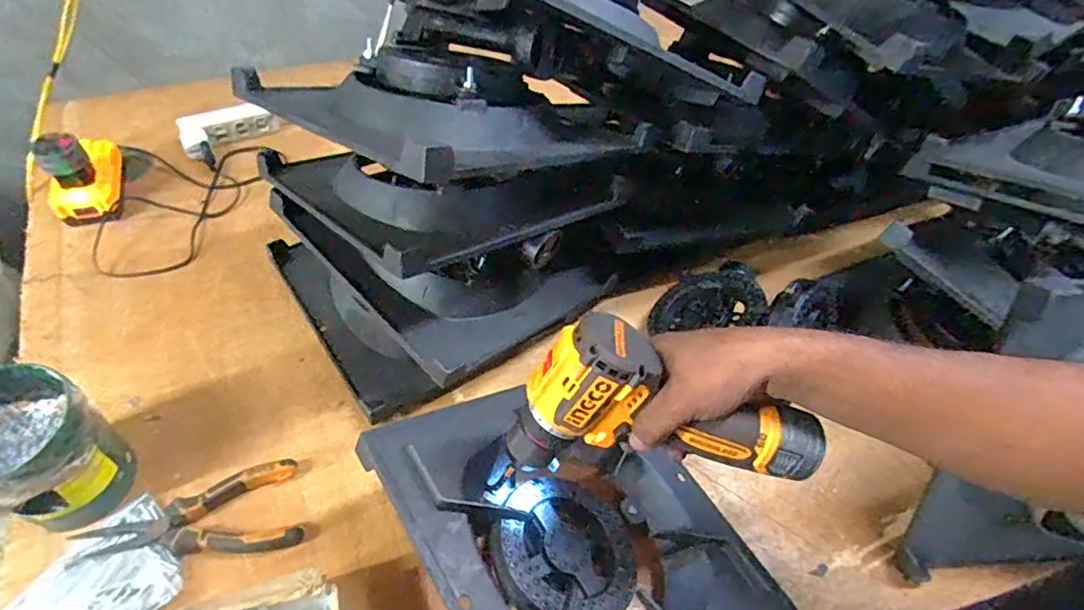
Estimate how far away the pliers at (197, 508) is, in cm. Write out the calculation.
Edges: (68, 563), (306, 530)
Physical size across the view ~ 22.8 cm
Size in pixels = sqrt((306 - 68)**2 + (563 - 530)**2) = 240 px
Focal length ~ 570 px
Depth = focal length * physical size / size in pixels = 570 * 22.8 / 240 = 54.1 cm
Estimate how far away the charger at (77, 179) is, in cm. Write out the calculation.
Edges: (34, 161), (124, 161)
Physical size across the view ~ 12.0 cm
Size in pixels = 124 - 34 = 90 px
Depth = focal length * physical size / size in pixels = 570 * 12.0 / 90 = 76.0 cm
